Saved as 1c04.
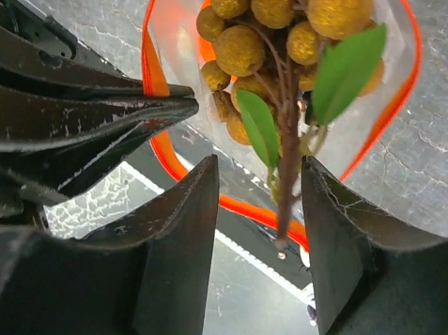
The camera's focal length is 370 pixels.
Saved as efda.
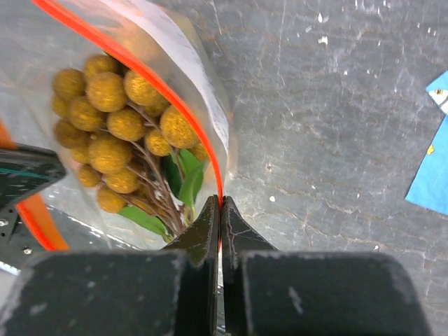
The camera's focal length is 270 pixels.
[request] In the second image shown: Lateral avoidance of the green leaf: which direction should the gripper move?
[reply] right
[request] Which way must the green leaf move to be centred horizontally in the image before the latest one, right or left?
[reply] left
